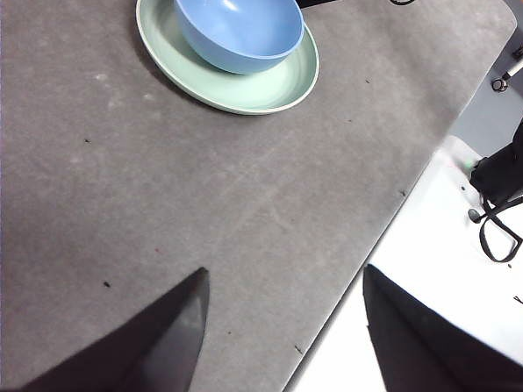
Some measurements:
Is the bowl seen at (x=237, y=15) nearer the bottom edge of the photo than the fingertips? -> no
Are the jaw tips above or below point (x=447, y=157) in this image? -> below
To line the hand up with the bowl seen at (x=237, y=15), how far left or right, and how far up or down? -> 5.9 cm left / 9.0 cm up
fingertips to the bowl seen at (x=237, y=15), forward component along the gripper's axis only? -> approx. 39.6 cm
